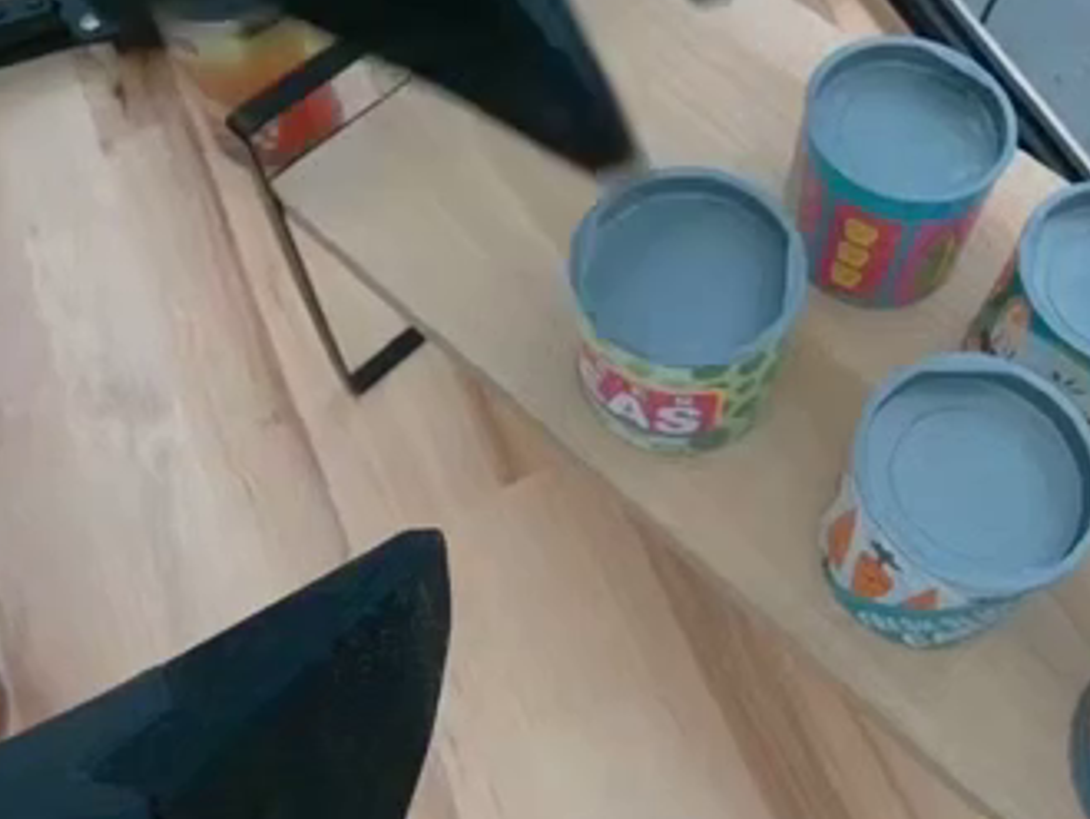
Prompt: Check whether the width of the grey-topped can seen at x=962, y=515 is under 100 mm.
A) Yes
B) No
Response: A) Yes

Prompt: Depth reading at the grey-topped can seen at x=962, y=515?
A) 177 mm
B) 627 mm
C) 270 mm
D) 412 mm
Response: C) 270 mm

